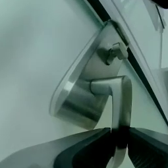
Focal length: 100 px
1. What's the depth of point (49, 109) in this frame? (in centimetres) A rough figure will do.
roughly 13 centimetres
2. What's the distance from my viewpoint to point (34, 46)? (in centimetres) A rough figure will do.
roughly 12 centimetres
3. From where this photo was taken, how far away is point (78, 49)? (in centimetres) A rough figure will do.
roughly 15 centimetres
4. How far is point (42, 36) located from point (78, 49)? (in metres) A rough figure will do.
roughly 0.05 metres
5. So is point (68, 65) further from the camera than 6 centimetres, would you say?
yes
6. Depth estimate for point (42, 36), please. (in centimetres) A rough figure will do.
roughly 12 centimetres
